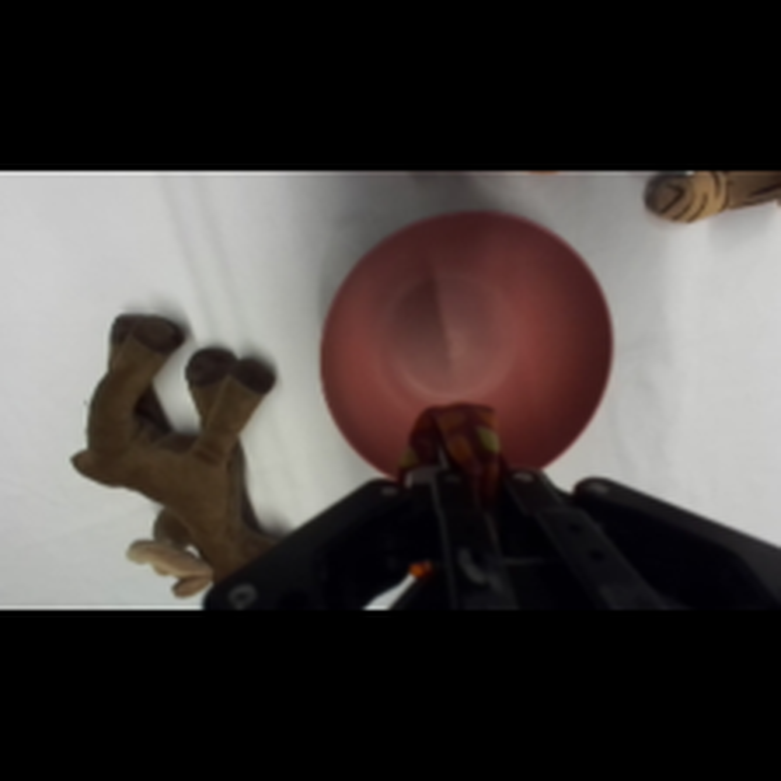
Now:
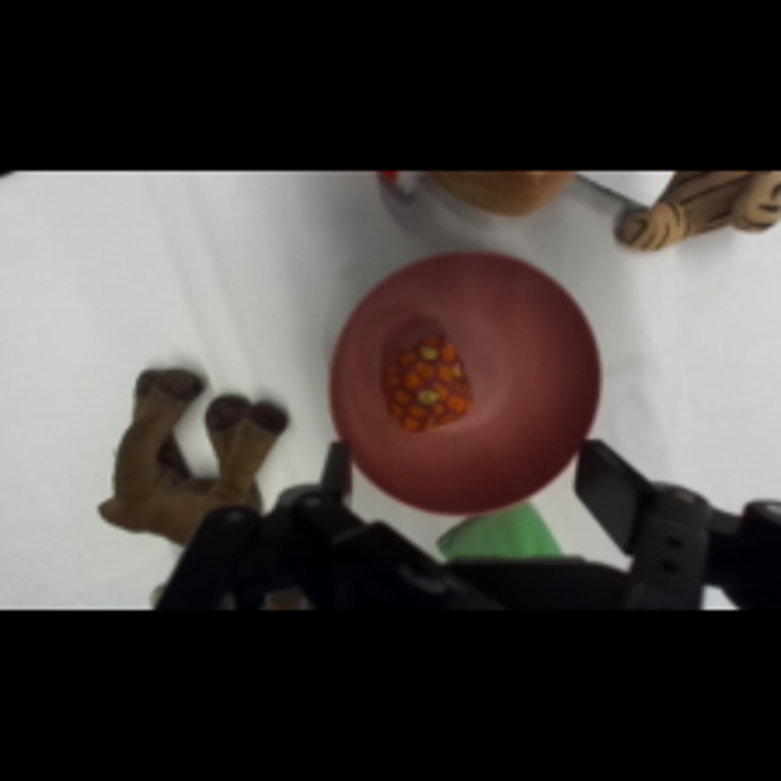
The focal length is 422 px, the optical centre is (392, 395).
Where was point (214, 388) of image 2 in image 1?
[197, 339]
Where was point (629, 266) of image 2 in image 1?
[656, 238]
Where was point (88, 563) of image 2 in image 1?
[63, 511]
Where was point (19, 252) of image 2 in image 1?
out of view
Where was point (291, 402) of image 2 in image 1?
[278, 360]
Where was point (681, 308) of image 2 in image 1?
[704, 289]
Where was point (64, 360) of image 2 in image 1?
[30, 297]
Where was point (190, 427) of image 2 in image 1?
[169, 379]
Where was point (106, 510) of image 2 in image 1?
[79, 462]
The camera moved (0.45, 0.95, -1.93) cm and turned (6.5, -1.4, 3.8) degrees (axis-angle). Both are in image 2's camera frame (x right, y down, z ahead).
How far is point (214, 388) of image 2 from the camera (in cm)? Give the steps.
In image 1: (197, 339)
Lens distortion: small
With the camera's turn undone = (197, 339) rotated by (-6.5, 1.4, -3.8) degrees = (209, 400)
Shift in y = 400 - 388 = 12 px
Pixels from centre = 400 - 395 = 5 px
Depth = (focal length * move down - pixels from centre * move ahead) / shift = (422 * 0.95 - 5 * (-1.93)) / 12 = (400.9 - (-9.65)) / 12 = 410.55 / 12 = 34.2 cm
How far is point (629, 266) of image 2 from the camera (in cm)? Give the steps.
In image 1: (656, 238)
Lens distortion: small
With the camera's turn undone = (656, 238) rotated by (-6.5, 1.4, -3.8) degrees = (651, 272)
Shift in x = 651 - 629 = 22 px
Pixels from centre = 651 - 392 = 259 px
Depth = (focal length * move right - pixels from centre * move ahead) / shift = (422 * 0.45 - 259 * (-1.93)) / 22 = (189.9 - (-499.87)) / 22 = 689.77 / 22 = 31.4 cm
